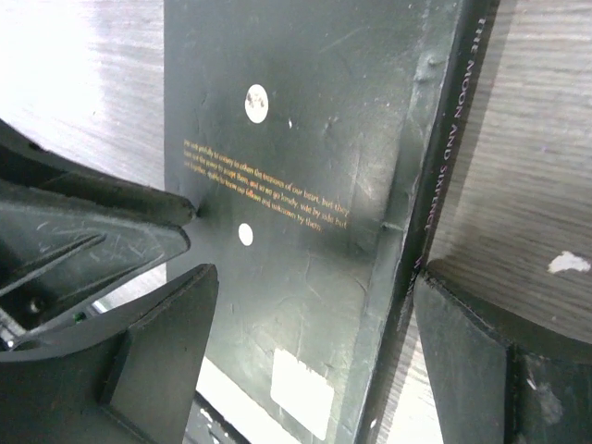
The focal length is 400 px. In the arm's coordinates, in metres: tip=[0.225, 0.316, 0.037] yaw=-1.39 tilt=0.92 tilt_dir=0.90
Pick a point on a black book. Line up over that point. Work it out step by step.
Black book: pixel (319, 88)
Spot straight below the gripper: (329, 269)
Error right in the image ≈ -0.002 m
Error up in the image ≈ 0.067 m
Image right, in the arm's axes = (cos(yaw), sin(yaw)) = (cos(-1.39), sin(-1.39)) = (0.180, -0.984)
Image up, in the arm's axes = (-sin(yaw), cos(yaw)) = (0.984, 0.180)
Move = error right × image right + error up × image up = -0.002 × (0.180, -0.984) + 0.067 × (0.984, 0.180) = (0.066, 0.014) m
Goal = tip + move = (0.225, 0.316) + (0.066, 0.014) = (0.291, 0.330) m
Length of the move = √(0.066² + 0.014²) = 0.067 m
Already lined up (within 0.02 m)? 0.067 ≥ 0.02, so no
